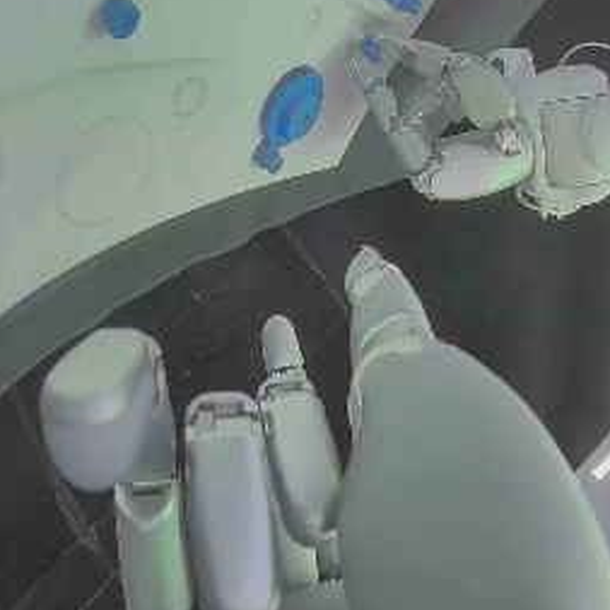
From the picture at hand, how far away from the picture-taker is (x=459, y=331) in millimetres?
865

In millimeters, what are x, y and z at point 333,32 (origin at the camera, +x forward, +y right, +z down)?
(242, 15, -182)

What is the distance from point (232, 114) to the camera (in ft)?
0.78

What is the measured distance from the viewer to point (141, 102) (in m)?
0.17

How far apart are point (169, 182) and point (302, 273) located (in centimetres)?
83.3

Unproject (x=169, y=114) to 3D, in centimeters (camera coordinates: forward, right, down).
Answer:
(19.4, -8.8, -9.8)

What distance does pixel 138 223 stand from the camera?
236mm

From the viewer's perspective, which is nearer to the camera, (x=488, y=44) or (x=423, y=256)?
(x=488, y=44)

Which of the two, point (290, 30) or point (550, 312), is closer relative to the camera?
point (290, 30)

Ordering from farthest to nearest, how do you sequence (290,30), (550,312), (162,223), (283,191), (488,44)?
(550,312)
(488,44)
(283,191)
(162,223)
(290,30)

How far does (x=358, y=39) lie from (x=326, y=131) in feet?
0.33

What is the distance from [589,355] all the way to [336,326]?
0.80 metres

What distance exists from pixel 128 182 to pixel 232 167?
0.330 feet

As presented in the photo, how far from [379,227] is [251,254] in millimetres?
393

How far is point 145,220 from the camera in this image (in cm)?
24.1

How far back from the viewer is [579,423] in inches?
29.93

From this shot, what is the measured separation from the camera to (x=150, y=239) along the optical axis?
262mm

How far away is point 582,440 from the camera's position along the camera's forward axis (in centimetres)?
76.5

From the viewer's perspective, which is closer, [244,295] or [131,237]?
[131,237]

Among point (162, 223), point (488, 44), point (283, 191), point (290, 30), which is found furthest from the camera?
point (488, 44)

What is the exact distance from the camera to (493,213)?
781mm

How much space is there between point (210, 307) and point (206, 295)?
34 millimetres

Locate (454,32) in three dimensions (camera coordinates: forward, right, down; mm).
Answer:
(365, 182, -308)
